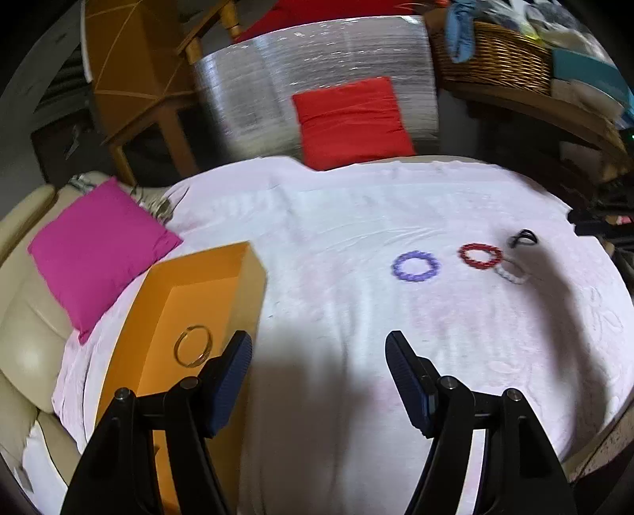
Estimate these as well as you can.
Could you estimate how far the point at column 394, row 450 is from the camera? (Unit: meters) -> 0.161 m.
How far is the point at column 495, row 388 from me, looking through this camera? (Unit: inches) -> 6.5 in.
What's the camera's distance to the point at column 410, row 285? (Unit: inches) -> 11.2 in.
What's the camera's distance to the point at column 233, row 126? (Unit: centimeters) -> 92.2 cm.
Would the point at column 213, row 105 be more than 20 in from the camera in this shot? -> Yes.
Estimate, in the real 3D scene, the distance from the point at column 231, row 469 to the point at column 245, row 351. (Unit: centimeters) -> 16.2 cm.
